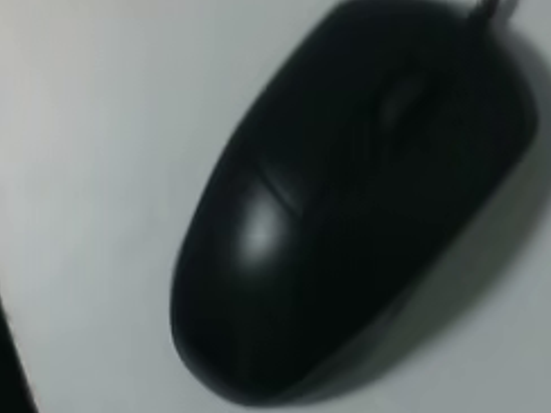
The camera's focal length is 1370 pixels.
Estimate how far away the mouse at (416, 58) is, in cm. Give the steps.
True size ≈ 5.6 cm
Endpoints: (347, 0), (527, 151)
Size in the image = √((527 - 347)² + (151 - 0)²) = 235 px
Distance from the camera = focal length · true size / size in the image = 1370 · 5.6 / 235 = 32.6 cm
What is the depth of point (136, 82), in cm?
36.4
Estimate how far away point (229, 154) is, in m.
0.326
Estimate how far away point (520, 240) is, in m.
0.342
